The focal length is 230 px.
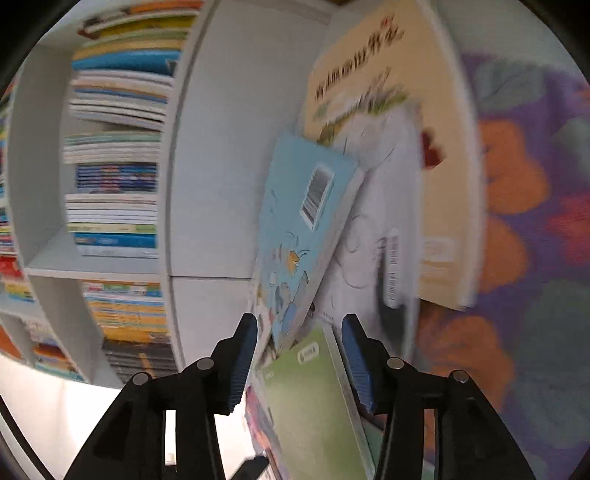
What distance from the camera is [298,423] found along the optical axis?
0.187 metres

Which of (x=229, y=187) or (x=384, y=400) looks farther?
(x=229, y=187)

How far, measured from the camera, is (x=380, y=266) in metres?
0.126

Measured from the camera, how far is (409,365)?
0.076m

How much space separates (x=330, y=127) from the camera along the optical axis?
172mm

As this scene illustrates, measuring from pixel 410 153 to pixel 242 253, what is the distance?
36.1 centimetres

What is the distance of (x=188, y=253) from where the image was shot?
37.9 centimetres

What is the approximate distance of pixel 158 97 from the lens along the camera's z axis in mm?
252

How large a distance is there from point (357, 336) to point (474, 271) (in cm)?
6.3

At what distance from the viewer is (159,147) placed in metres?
0.307

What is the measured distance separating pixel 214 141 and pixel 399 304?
1.074 feet

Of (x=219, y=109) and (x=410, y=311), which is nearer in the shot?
(x=410, y=311)

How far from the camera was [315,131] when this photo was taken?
0.199 meters

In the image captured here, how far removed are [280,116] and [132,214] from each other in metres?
0.323

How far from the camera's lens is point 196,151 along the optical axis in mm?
292

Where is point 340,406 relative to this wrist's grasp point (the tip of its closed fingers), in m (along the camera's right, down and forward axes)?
(0.030, 0.067, 0.007)

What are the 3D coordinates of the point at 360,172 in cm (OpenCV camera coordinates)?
(4.0, -5.7, 13.4)

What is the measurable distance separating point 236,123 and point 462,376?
1.226 feet

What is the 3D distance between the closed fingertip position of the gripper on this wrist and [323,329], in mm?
42

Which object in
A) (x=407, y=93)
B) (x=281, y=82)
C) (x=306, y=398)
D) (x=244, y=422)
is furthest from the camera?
(x=244, y=422)

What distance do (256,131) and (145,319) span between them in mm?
503

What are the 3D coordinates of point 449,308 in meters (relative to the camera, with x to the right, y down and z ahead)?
(0.073, 0.023, 0.090)

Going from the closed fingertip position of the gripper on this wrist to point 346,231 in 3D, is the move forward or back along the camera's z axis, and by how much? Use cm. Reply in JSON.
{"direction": "forward", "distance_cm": 2.8}

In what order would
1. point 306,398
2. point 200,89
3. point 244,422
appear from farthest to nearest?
point 244,422
point 200,89
point 306,398

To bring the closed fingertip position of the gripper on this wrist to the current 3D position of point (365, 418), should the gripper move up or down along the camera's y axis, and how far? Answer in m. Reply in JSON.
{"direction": "down", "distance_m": 0.077}

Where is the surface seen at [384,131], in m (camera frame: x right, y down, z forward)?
(0.053, -0.079, 0.116)

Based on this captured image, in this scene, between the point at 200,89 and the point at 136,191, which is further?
the point at 136,191
